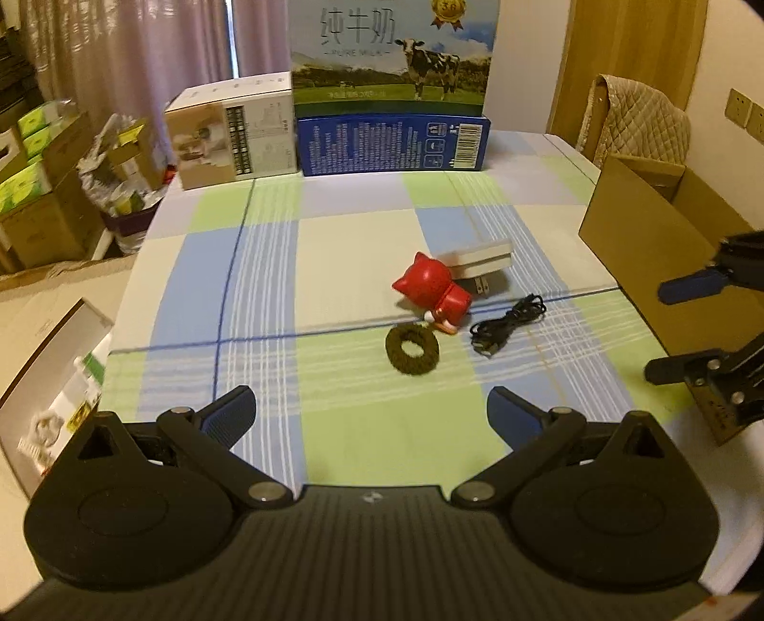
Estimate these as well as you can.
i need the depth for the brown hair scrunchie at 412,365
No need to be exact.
Its depth is about 11in.

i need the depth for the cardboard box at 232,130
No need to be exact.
Its depth is about 16in.

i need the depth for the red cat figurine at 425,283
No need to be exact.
Its depth is about 12in.

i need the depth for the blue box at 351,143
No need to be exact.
Its depth is about 18in.

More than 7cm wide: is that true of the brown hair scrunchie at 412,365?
No.

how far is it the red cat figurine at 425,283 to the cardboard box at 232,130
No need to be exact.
Around 13in, point to point.

